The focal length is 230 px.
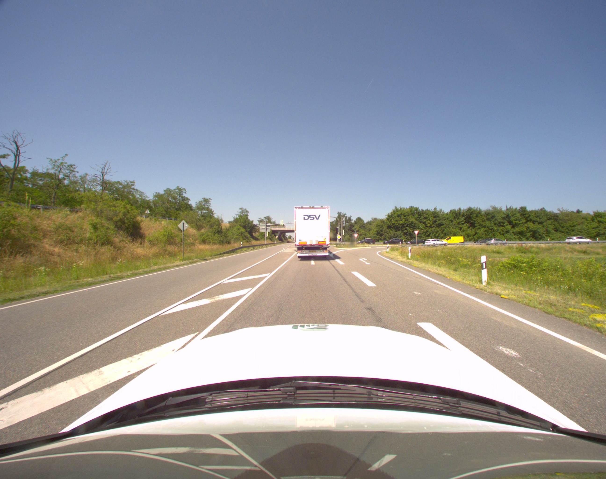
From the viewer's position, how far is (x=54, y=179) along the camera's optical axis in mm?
32684

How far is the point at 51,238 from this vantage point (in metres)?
14.0

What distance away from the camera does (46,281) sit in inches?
337

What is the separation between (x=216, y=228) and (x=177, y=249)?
16.5 meters

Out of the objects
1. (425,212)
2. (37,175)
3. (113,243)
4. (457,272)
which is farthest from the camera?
(425,212)

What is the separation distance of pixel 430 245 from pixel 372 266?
3369 centimetres

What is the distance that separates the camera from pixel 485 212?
63.5 meters

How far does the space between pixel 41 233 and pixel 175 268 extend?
8898mm

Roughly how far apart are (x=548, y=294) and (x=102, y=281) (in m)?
14.6

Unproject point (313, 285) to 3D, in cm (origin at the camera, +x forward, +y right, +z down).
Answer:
(746, 20, 153)

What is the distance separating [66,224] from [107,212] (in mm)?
5589

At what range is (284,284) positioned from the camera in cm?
748

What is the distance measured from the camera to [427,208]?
6355cm

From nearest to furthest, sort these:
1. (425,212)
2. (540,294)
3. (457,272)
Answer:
(540,294)
(457,272)
(425,212)

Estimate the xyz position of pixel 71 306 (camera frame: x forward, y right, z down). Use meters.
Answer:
(5.37, -5.59, 1.61)

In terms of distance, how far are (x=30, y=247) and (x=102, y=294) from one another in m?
10.5

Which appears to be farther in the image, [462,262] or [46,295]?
[462,262]

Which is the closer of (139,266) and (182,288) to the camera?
(182,288)

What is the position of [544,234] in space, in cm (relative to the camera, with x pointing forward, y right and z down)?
(5875, 6157, -89)

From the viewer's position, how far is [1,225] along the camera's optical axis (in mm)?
10492

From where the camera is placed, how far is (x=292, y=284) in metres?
7.51

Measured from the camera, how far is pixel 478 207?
63278mm

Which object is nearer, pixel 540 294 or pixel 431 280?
pixel 540 294
